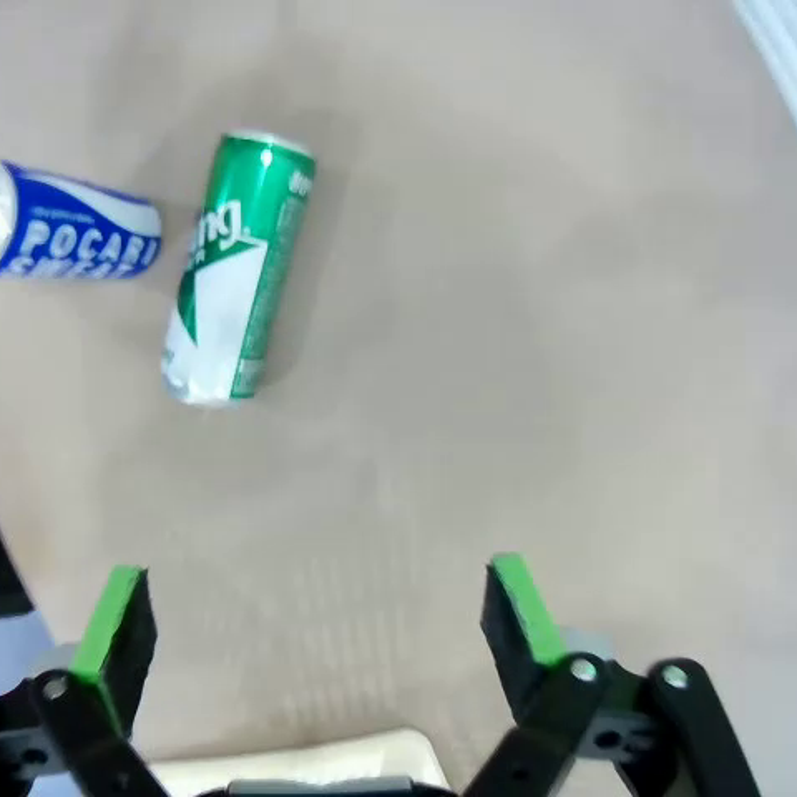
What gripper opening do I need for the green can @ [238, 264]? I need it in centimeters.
4.7

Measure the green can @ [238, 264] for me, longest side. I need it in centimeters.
13.5

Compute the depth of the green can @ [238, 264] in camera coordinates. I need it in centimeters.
27.7

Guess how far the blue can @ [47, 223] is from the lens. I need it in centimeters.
23.2

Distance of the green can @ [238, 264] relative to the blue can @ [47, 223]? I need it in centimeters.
9.1

